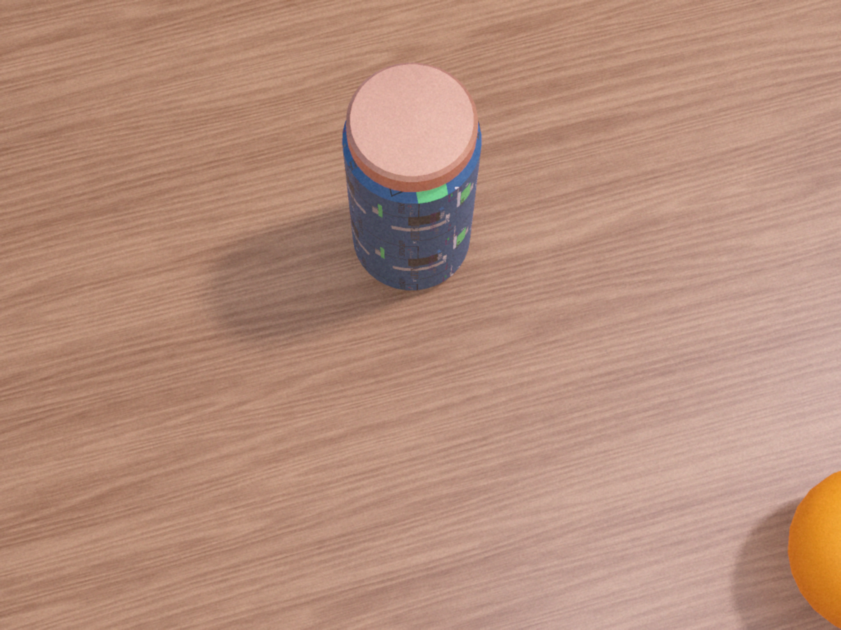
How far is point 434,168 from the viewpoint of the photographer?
569 mm

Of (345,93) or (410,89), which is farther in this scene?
(345,93)

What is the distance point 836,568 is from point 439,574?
0.191 m

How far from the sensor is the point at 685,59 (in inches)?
29.51

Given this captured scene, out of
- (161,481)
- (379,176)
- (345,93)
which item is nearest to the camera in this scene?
(379,176)

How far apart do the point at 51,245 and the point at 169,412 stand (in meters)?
0.116

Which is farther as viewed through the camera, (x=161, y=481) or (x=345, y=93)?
(x=345, y=93)

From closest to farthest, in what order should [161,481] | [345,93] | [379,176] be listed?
[379,176] < [161,481] < [345,93]

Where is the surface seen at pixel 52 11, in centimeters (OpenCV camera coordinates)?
(-21.2, -17.6, 75.6)

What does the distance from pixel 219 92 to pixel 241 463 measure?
0.214 metres

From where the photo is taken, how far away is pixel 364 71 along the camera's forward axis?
74.5 centimetres

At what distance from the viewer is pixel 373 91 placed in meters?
0.581

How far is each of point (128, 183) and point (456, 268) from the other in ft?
0.617

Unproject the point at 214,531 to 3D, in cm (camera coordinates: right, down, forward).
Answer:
(-10.4, 11.0, 66.4)

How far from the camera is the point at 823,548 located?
602 mm

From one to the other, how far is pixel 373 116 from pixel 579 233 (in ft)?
0.594

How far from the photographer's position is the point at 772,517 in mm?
668

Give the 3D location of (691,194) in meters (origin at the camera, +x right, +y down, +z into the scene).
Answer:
(0.150, -0.067, 0.724)

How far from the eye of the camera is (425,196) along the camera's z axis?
585 millimetres

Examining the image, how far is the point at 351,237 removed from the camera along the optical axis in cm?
71.4

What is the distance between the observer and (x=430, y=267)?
2.193 ft

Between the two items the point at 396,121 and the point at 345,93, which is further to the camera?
the point at 345,93

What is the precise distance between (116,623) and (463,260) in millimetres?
258
